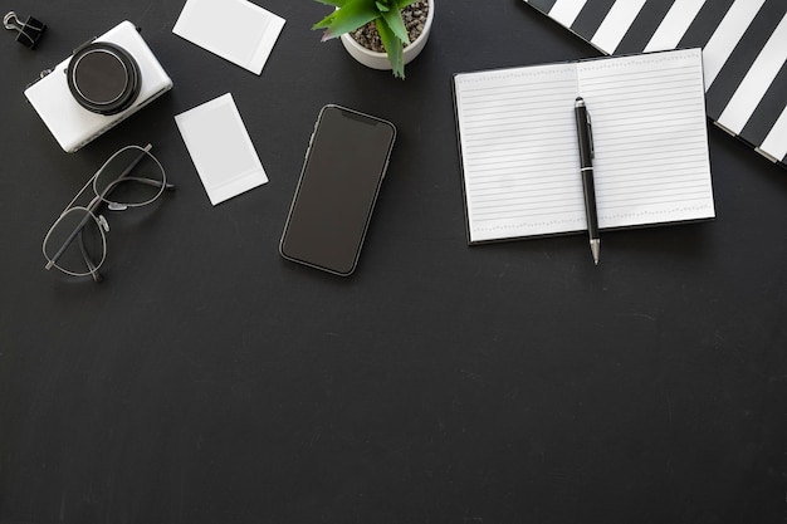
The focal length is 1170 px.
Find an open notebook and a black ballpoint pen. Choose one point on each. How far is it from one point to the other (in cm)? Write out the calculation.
Open notebook: at (550, 157), depth ~ 101.8 cm
Black ballpoint pen: at (587, 175), depth ~ 100.3 cm
Difference in the image plane ~ 3.5 cm
Depth difference = 101.8 - 100.3 = 1.5 cm
Distance = sqrt(difference in the image plane**2 + depth difference**2) = sqrt(3.5**2 + 1.5**2) = 3.8 cm
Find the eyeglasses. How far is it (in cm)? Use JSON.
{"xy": [89, 226], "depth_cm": 104.1}
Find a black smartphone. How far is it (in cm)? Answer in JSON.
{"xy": [337, 190], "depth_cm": 102.2}
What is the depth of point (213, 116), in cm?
103.3
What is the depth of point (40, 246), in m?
1.041
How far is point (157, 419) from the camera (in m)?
1.032
